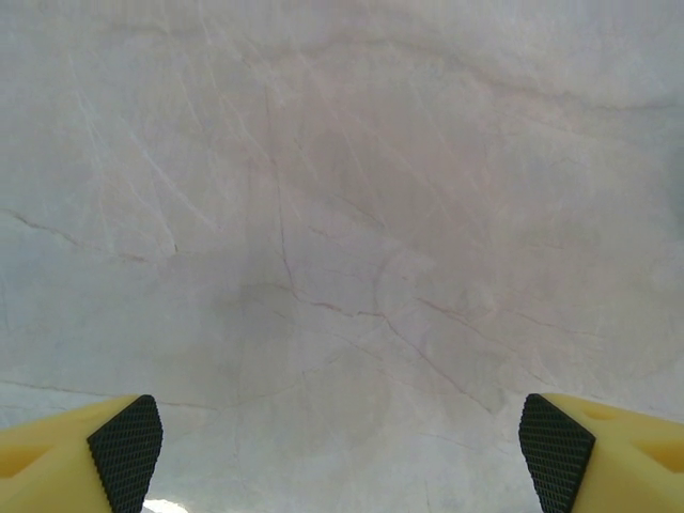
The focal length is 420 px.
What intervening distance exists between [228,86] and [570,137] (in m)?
0.155

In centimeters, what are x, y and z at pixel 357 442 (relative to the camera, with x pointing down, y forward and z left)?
(7.0, 15.8, -0.8)

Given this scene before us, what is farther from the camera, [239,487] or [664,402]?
[664,402]

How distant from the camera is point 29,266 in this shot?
0.145 m

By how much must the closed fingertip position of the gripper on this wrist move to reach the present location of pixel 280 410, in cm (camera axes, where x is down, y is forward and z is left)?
(2.1, 6.1, 2.1)

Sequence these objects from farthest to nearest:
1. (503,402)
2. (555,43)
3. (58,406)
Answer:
(555,43)
(503,402)
(58,406)

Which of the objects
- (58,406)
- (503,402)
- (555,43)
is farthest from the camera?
(555,43)

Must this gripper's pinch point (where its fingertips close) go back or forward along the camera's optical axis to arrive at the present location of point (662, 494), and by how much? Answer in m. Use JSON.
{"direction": "back", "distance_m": 0.038}

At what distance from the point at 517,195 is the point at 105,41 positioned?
0.179 metres

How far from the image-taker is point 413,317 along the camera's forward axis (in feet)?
0.552

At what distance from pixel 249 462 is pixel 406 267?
0.094 meters

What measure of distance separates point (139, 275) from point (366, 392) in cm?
9.5

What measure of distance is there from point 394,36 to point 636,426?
17.0 cm

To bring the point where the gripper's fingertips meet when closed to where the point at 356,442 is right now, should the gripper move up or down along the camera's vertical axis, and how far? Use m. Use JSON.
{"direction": "down", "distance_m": 0.035}

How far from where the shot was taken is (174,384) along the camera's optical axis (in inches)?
5.85

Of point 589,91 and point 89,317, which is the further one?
point 589,91

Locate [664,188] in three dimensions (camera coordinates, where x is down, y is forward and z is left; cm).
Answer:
(-3.3, 19.9, -15.8)

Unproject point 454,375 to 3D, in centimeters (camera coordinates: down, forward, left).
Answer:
(4.7, 16.8, -4.8)

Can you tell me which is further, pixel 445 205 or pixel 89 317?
pixel 445 205

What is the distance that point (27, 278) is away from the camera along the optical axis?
144mm

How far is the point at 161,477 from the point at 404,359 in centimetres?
9.7

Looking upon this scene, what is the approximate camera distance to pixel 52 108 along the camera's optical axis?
153 millimetres

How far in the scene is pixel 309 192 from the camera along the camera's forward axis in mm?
167

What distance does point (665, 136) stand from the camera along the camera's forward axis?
0.204 metres

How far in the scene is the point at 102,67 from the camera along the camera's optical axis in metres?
0.158

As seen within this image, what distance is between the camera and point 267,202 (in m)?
0.163

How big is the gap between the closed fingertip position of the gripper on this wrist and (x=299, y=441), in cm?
7.1
